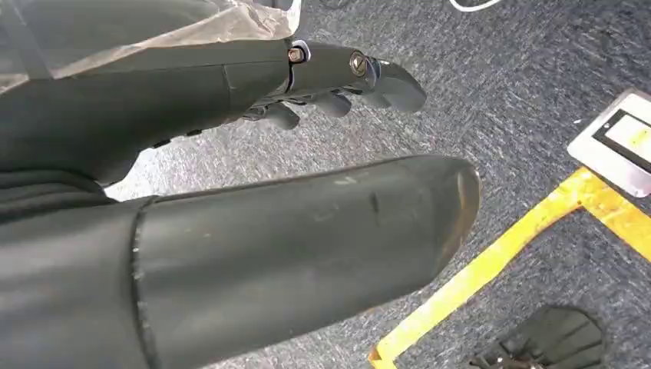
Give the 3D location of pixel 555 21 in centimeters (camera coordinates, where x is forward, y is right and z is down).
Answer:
(50.5, 34.9, -25.6)

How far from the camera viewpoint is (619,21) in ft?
1.51

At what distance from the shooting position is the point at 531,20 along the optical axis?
1.722 feet

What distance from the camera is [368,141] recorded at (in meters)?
0.67

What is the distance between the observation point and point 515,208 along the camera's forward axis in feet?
1.69

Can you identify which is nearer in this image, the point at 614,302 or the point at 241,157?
the point at 614,302

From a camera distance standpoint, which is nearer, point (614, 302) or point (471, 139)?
point (614, 302)

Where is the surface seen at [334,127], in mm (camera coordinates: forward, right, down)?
(720, 7, -127)

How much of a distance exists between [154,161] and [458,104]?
1012 mm

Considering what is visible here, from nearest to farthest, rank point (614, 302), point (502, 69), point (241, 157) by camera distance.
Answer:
point (614, 302), point (502, 69), point (241, 157)

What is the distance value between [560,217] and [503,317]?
0.18 metres

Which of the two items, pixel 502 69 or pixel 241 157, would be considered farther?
pixel 241 157

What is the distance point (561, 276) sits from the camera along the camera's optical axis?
47.2cm

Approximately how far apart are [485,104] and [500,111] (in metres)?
0.03

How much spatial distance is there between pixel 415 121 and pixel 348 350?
47.8 cm

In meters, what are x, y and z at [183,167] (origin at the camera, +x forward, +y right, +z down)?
(1.032, -0.466, -0.060)

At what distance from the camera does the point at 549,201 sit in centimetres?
48.9

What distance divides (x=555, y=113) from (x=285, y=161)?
1.768ft

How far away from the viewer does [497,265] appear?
0.53 metres

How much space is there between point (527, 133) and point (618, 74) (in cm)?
13.3

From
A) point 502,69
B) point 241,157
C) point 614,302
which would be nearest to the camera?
point 614,302

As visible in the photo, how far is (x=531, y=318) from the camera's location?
48.3cm

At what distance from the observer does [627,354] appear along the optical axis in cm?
41.9
